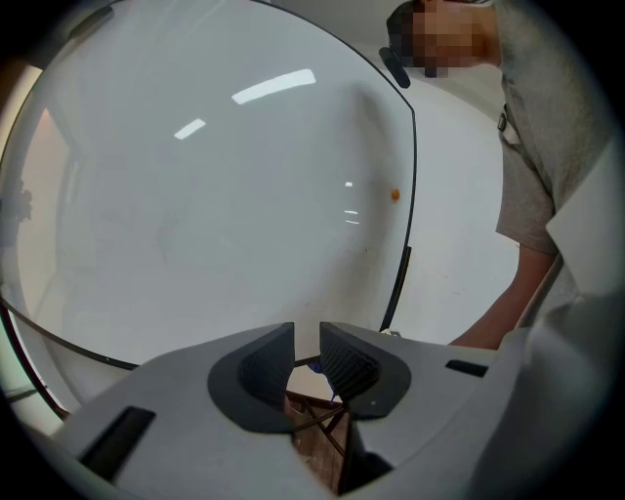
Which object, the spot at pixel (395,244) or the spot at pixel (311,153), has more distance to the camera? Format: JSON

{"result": "spot at pixel (395,244)"}

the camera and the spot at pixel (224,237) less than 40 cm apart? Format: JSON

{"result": true}

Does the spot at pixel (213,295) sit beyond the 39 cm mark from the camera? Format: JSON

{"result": false}

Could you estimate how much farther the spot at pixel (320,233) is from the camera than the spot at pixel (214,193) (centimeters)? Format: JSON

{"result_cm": 9.3}

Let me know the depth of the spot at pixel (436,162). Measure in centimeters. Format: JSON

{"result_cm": 63.4}

